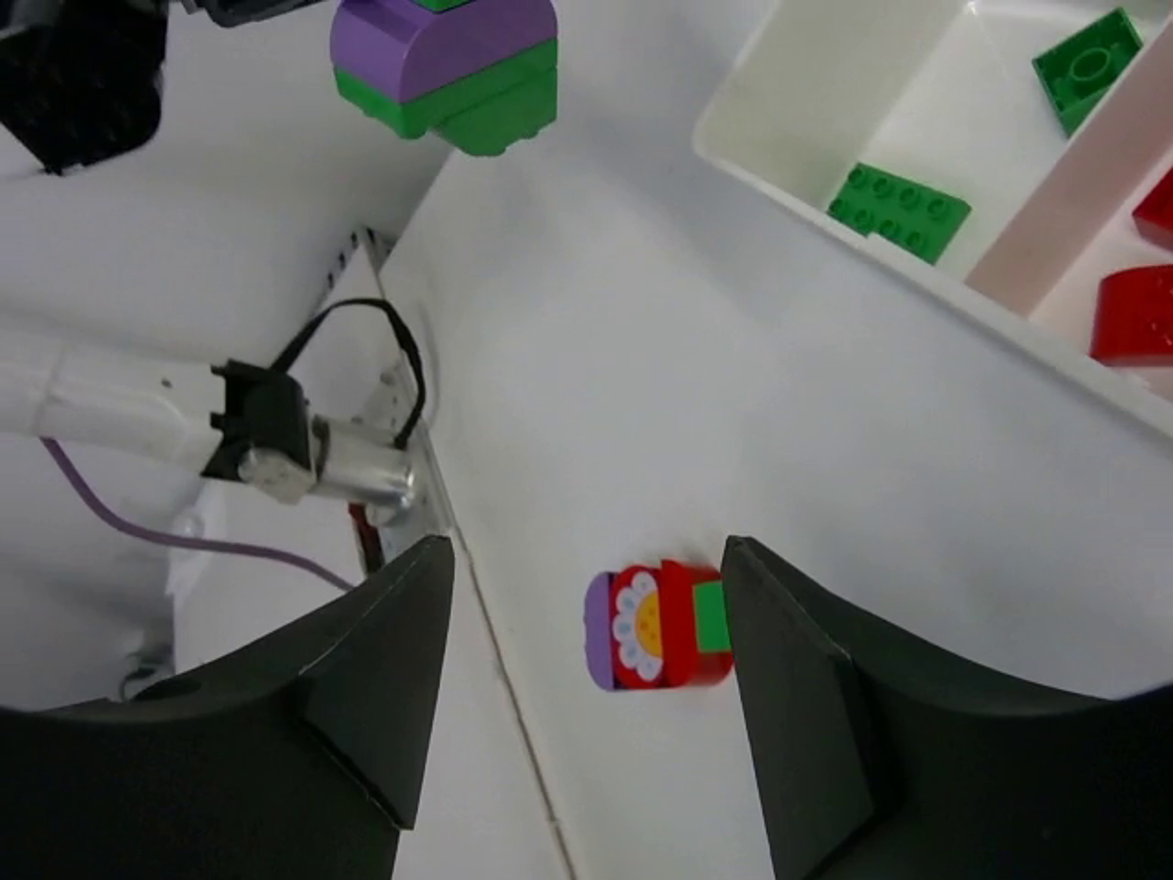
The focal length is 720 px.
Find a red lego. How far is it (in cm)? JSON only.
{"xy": [1133, 312], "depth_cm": 24.7}
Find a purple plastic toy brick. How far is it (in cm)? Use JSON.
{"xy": [405, 50], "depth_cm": 19.3}
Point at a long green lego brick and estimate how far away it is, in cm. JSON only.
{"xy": [422, 114], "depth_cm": 20.9}
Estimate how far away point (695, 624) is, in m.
0.346
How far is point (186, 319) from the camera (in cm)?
84.4
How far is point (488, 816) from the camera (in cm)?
46.4
